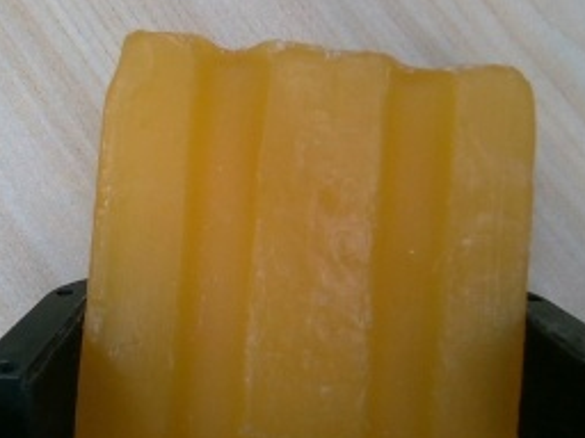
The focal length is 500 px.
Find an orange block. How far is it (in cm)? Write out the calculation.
Position in the image: (305, 304)
Edge pixels: (89, 285), (525, 314)
Size in the image = √((525 - 89)² + (314 - 285)²) = 437 px
True size ≈ 6.3 cm
Distance from the camera = focal length · true size / size in the image = 500 · 6.3 / 437 = 7.2 cm
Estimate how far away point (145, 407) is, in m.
0.070
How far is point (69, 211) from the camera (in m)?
0.107
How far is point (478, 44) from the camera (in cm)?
11.1
